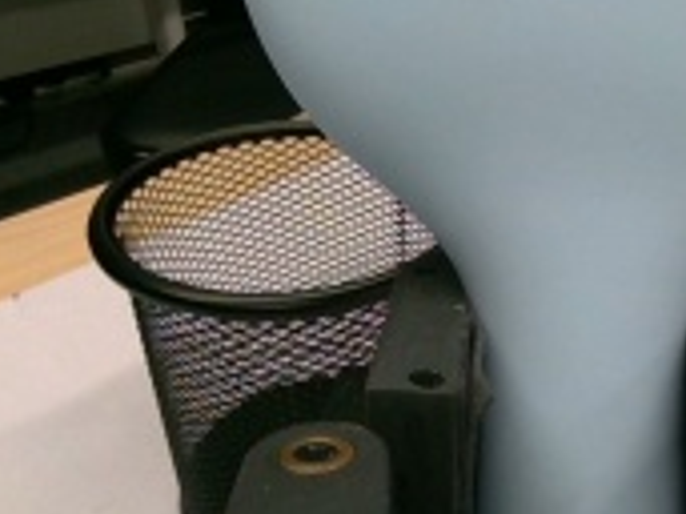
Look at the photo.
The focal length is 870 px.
Please tell me the depth of pixel (150, 491) as seen from the camera. (in millimeters) No need to be exact. Digits only.

271

Please tell me the depth of pixel (150, 315) as seen from the camera. (in millimeters) No need to be exact. Digits only.

198

Please tell me the depth of pixel (138, 347) as seen from the camera. (in millimeters) No need to be exact. Digits only.

331

Please tell me the depth of pixel (94, 78) as seen from the camera. (in millimeters) No need to be exact. Digits only.

2272

Please tell me the depth of pixel (14, 178) as seen from the camera. (in millimeters) No need to be exact. Digits only.

1865

Please tell me the depth of pixel (290, 50) as seen from the camera. (in millimeters) No need to be exact. Digits only.

94

